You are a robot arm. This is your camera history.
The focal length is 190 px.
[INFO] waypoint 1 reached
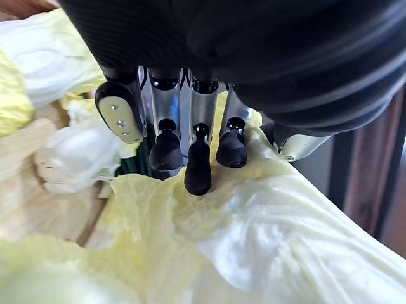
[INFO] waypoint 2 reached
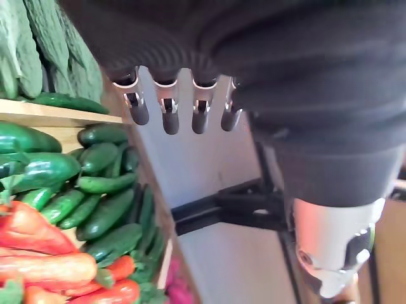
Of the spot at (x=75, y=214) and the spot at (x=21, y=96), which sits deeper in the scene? The spot at (x=75, y=214).
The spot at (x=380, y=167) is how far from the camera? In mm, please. Around 65 mm.
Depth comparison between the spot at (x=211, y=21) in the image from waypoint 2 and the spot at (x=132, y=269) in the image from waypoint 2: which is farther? The spot at (x=132, y=269) in the image from waypoint 2.
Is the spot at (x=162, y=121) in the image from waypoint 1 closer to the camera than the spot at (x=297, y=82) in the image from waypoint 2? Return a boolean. False
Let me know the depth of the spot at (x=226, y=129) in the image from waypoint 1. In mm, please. Around 125 mm.
